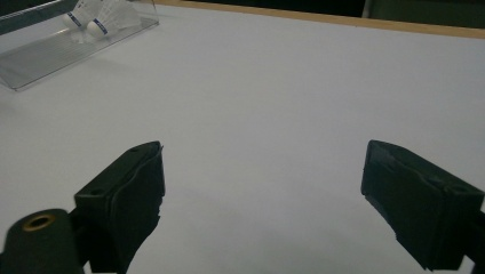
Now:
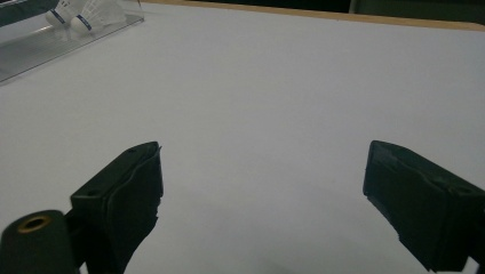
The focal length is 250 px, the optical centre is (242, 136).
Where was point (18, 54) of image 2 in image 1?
[37, 58]
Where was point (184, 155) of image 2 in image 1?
[202, 171]
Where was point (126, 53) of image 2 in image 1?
[141, 58]
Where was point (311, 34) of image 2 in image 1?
[329, 42]
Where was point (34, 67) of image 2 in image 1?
[52, 72]
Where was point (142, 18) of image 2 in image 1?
[157, 22]
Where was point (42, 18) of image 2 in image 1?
[59, 21]
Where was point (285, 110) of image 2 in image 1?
[304, 124]
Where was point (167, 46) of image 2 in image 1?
[182, 52]
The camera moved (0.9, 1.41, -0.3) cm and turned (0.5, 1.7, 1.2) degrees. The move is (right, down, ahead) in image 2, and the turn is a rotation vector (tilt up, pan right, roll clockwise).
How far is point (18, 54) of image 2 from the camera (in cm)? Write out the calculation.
In image 1: (37, 58)
Lens distortion: small
Without the rotation = (37, 58) rotated by (-0.5, -1.7, -1.2) degrees = (23, 63)
Shift in y = 63 - 54 = 9 px, too small to triangulate
Depth by eye ~ 37.1 cm
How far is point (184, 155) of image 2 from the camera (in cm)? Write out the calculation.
In image 1: (202, 171)
Lens distortion: small
Without the rotation = (202, 171) rotated by (-0.5, -1.7, -1.2) degrees = (195, 174)
Shift in y = 174 - 155 = 19 px
Pixels from centre = 174 - 136 = 38 px
Depth = (focal length * move down - pixels from centre * move ahead) / shift = (250 * 1.41 - 38 * (-0.3)) / 19 = (352.5 - (-11.4)) / 19 = 363.9 / 19 = 19.2 cm
